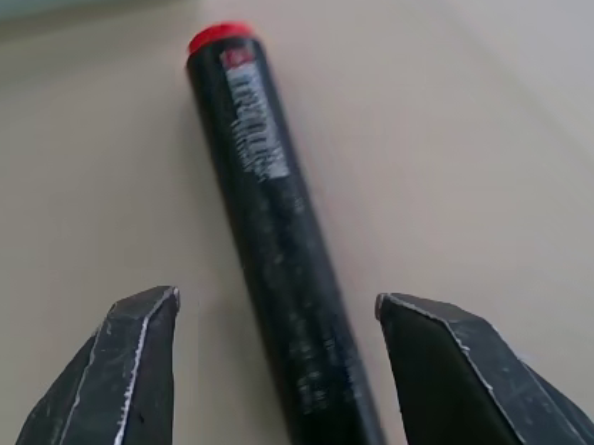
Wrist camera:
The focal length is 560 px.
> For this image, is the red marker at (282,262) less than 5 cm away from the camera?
No.
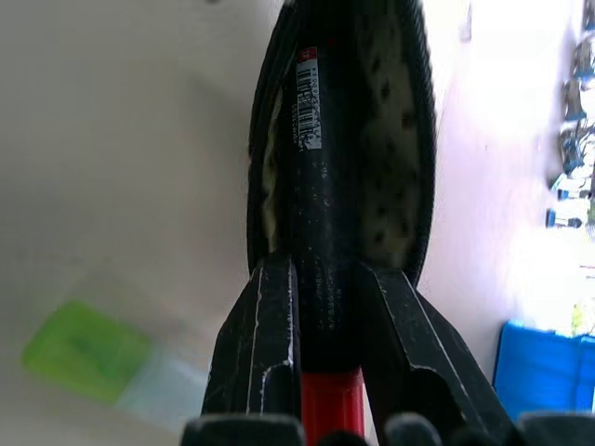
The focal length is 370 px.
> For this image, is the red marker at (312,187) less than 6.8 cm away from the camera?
No.
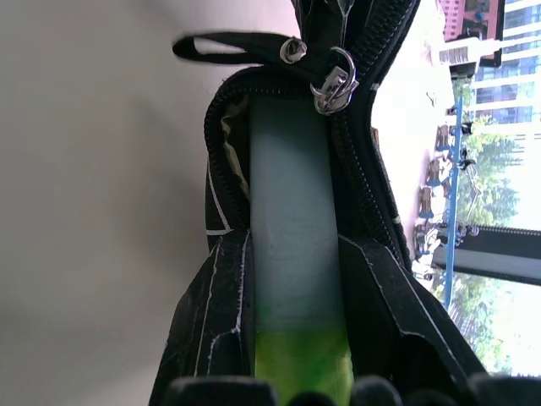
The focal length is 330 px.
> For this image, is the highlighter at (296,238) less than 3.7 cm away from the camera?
No.
